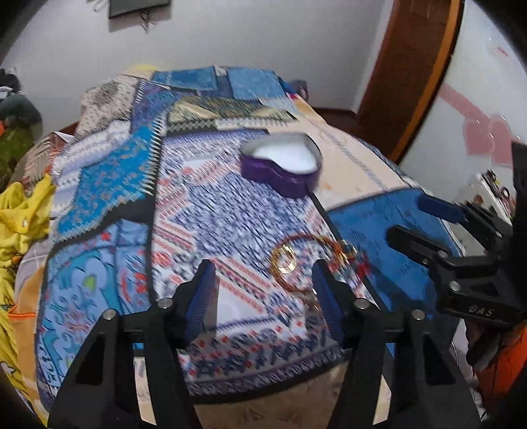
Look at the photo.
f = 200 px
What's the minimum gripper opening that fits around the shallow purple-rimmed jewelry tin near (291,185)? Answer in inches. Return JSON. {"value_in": 3.6}
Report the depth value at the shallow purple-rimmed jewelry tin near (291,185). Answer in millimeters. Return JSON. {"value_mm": 209}
